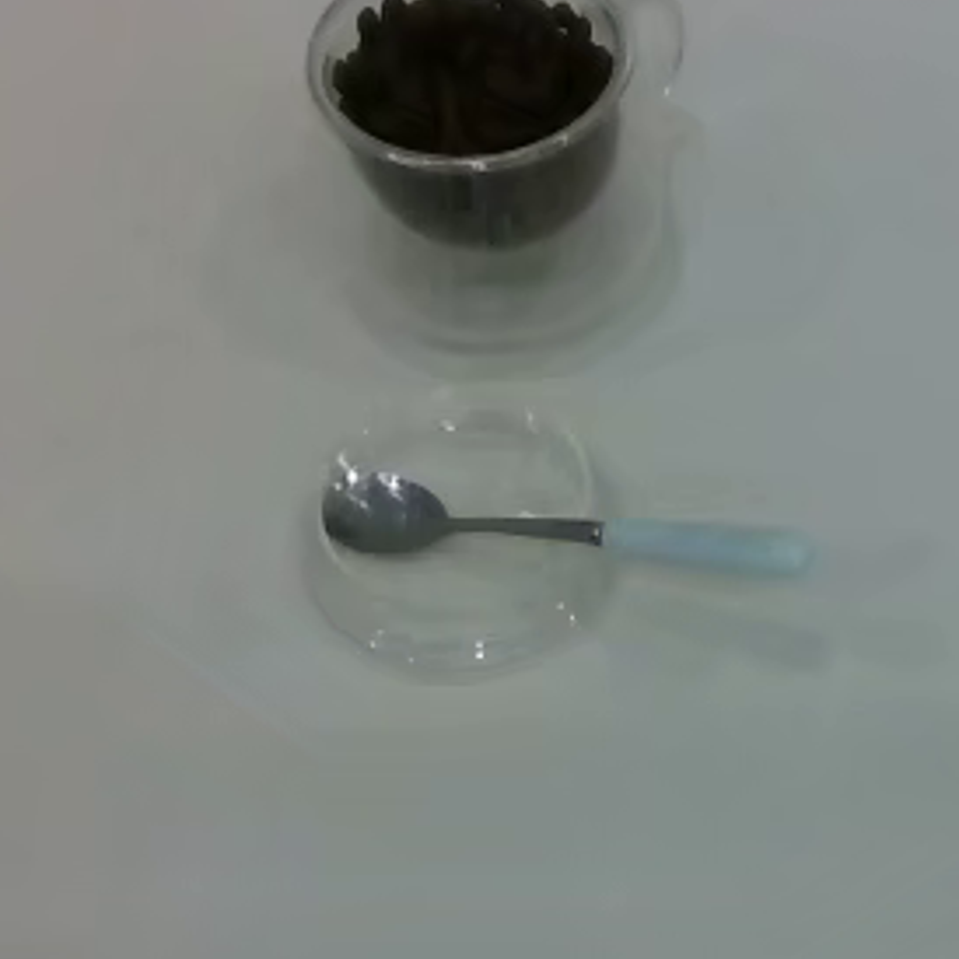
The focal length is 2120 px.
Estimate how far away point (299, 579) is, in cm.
57.8
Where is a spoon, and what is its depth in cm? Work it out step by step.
Position in the image: (372, 509)
Opposite edges: (322, 509), (811, 547)
Span in the image = √((811 - 322)² + (547 - 509)²) = 490 px
Physical span ≈ 13.3 cm
Distance from the camera = focal length × physical span / span in the image = 2120 × 13.3 / 490 = 57.5 cm
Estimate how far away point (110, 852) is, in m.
0.536
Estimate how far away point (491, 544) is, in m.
0.582
